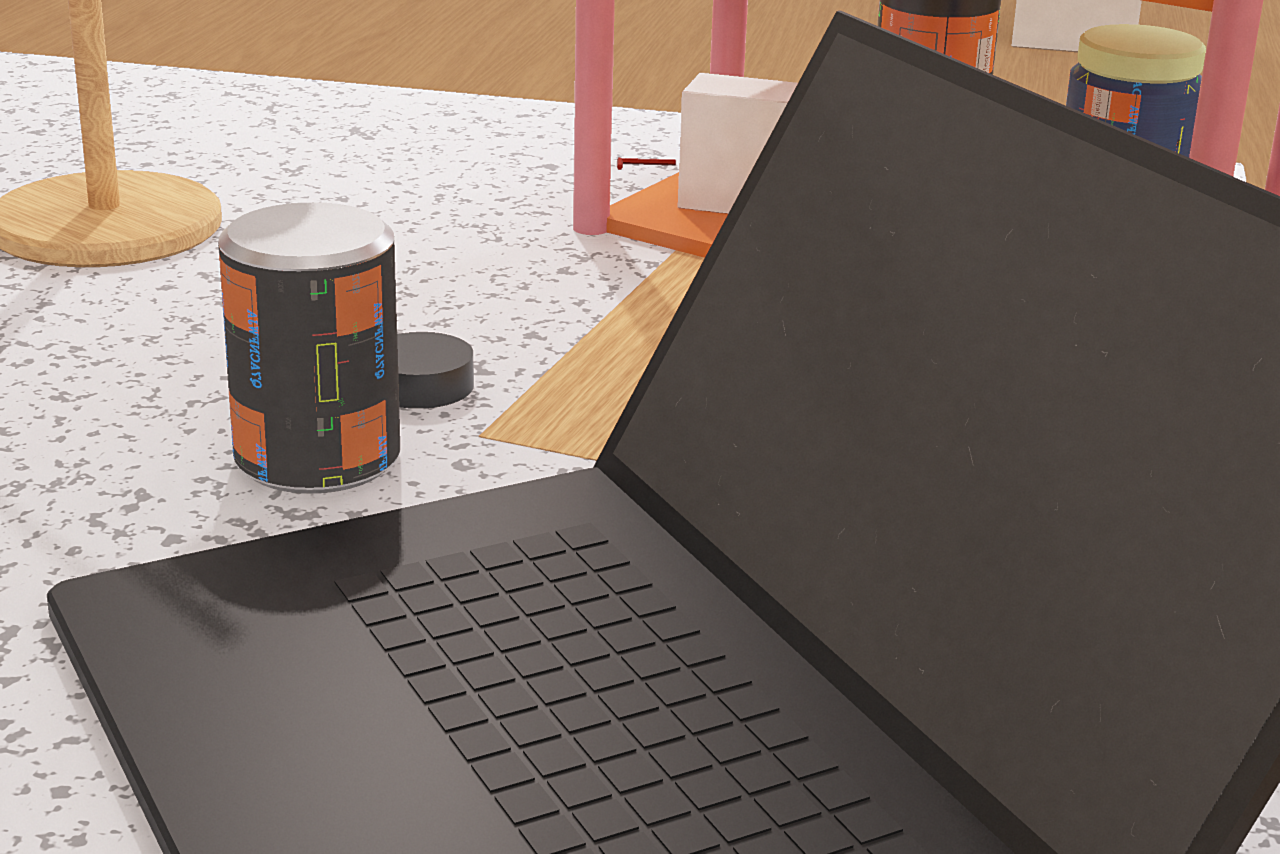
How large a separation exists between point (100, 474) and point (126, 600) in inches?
5.21

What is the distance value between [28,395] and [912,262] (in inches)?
17.35

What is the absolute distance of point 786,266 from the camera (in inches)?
31.34

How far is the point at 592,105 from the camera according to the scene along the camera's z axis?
1.11 m

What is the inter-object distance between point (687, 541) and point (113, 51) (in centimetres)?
360.4

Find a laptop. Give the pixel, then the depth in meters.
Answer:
(797, 540), 0.742 meters

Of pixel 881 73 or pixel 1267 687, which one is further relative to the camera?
pixel 881 73

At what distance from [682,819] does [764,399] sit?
0.21 meters

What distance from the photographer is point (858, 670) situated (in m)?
0.70

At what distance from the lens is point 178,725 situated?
0.67 meters

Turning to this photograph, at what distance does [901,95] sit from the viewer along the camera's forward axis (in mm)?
773

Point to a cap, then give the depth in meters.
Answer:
(433,369), 0.929 meters

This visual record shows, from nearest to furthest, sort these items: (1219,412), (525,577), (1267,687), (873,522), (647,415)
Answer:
(1267,687), (1219,412), (873,522), (525,577), (647,415)

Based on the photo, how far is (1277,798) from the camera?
672mm

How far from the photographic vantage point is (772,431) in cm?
77.2

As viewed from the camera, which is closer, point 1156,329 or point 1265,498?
point 1265,498

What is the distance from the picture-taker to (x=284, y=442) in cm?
83.7

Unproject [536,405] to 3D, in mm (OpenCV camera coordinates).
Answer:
(-49, -10, 936)

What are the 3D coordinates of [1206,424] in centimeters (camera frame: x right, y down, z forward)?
(17.7, -0.1, 61.4)
